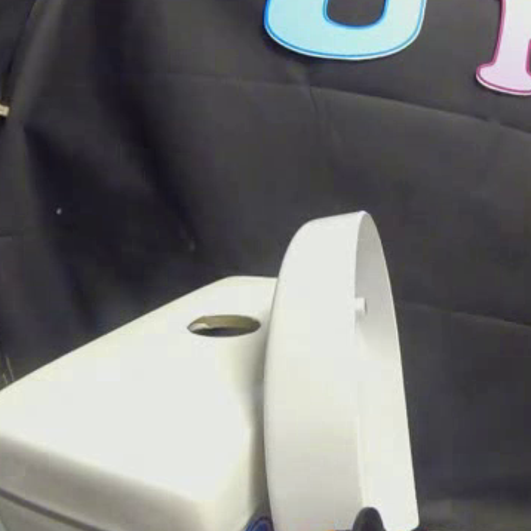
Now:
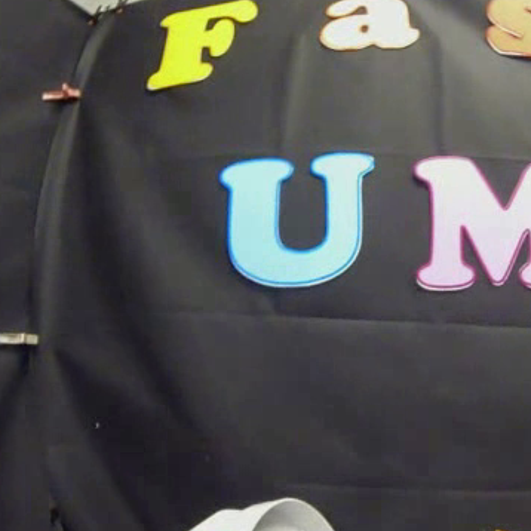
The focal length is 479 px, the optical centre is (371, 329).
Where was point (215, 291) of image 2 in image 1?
[238, 56]
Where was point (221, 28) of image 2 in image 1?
out of view
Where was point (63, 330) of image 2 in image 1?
[39, 103]
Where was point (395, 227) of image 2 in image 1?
[457, 29]
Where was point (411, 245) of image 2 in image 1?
[474, 46]
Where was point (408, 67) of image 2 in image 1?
out of view
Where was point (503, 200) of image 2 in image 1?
out of view
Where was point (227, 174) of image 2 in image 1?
out of view
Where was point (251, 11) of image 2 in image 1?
out of view
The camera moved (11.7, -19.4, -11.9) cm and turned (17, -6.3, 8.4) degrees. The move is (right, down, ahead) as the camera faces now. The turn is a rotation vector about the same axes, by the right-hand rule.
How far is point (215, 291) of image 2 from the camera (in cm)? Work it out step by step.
In image 1: (238, 56)
Lens distortion: too large to triangulate
Estimated depth ≈ 96.6 cm
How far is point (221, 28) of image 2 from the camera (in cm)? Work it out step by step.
In image 1: out of view, so can't triangulate
Estimated depth ≈ 95.5 cm
